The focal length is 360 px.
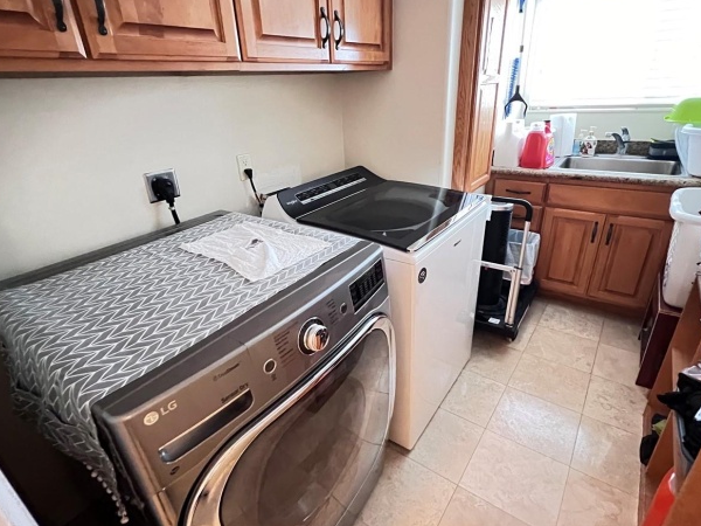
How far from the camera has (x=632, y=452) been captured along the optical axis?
1.46 m

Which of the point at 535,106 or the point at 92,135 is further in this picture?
the point at 535,106

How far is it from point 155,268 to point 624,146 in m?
2.69

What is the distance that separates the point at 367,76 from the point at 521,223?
1.24 metres

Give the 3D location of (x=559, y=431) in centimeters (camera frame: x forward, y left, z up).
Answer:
(155, -84, -67)

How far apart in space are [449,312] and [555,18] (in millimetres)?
2227

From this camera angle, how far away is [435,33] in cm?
137

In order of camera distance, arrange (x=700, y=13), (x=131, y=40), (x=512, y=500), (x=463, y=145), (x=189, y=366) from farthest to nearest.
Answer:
(x=700, y=13) > (x=463, y=145) > (x=512, y=500) > (x=131, y=40) > (x=189, y=366)

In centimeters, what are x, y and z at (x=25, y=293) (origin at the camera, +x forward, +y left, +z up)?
(81, 76, -7)

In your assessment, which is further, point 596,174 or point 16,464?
point 596,174

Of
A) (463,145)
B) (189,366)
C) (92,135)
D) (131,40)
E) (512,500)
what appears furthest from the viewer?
(463,145)

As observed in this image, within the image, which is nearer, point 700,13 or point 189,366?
point 189,366

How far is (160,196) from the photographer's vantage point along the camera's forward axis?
1154 mm

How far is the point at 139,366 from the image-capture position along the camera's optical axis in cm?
58

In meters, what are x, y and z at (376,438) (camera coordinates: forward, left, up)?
(1.17, -0.08, -0.54)

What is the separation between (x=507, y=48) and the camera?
6.13 feet

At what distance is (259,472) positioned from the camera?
735mm

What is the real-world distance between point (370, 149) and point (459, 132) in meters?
0.42

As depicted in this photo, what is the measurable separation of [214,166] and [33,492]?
117 centimetres

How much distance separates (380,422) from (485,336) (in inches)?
44.3

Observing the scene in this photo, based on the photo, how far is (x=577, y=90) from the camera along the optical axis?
2400mm

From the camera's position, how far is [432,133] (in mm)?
1554

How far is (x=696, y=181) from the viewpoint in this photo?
169 centimetres
